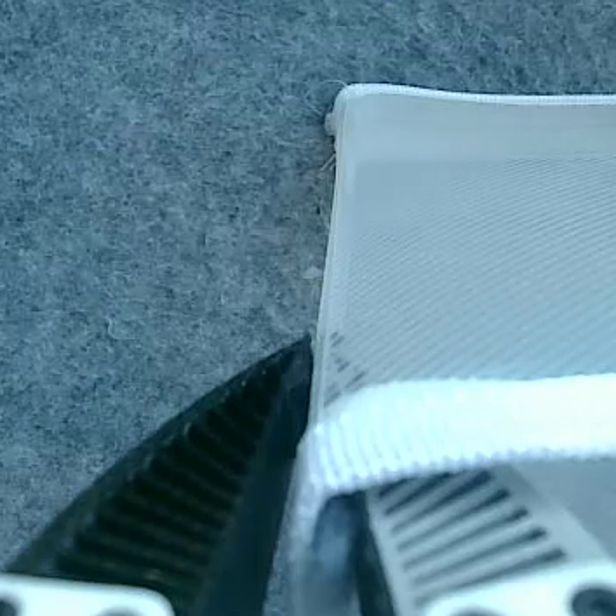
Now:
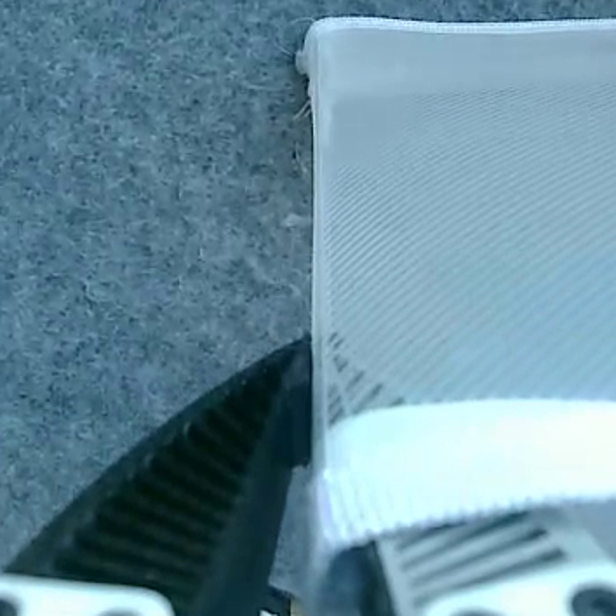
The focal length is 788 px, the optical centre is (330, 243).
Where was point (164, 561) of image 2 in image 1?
on the gripper
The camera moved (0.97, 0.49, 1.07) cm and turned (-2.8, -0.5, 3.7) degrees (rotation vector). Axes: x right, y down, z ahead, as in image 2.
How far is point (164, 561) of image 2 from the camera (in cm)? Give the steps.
In image 1: it moves with the camera, so can't triangulate
Estimated depth ≈ 8.8 cm
